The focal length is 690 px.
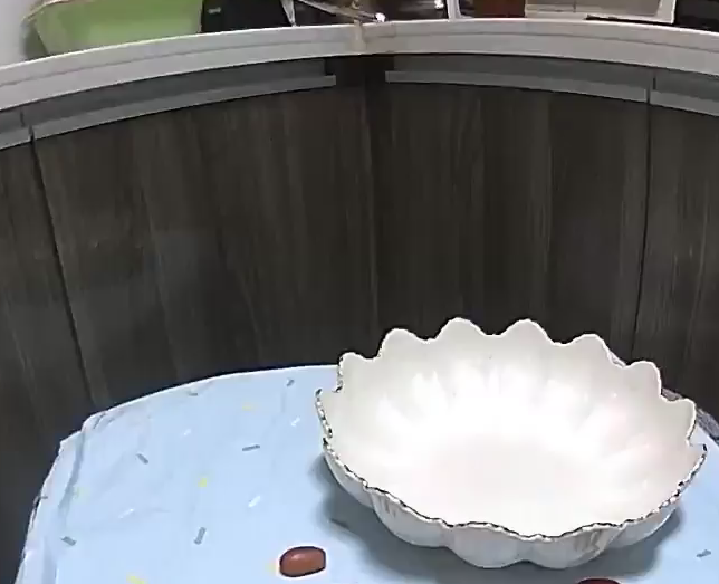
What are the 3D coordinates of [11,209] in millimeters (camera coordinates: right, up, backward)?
(-315, 89, -578)

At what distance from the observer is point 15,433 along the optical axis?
0.617 m

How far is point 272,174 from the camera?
799 mm

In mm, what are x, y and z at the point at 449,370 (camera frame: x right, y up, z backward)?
(79, -66, -594)

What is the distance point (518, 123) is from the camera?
0.738 m

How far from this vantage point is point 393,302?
3.139 ft

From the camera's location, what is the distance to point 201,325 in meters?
0.768

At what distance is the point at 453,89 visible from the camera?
2.572ft

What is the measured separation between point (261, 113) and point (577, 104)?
0.348 meters

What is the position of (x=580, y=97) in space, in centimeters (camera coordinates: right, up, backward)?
(23.3, 20.8, -67.5)

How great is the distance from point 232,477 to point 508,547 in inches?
9.32

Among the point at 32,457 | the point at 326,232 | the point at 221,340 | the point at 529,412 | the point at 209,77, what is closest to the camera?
the point at 529,412

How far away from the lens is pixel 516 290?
80.8 centimetres

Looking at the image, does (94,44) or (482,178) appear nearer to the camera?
(482,178)

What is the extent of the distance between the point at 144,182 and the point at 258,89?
17.9 cm

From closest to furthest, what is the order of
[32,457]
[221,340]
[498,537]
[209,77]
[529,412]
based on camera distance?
[498,537] → [529,412] → [32,457] → [209,77] → [221,340]

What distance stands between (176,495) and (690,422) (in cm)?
39.0

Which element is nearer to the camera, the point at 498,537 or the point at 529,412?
the point at 498,537

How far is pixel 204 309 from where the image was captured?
0.766 metres

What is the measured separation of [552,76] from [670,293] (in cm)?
25.0

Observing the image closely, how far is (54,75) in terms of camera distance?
0.566m

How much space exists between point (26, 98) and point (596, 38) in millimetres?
533
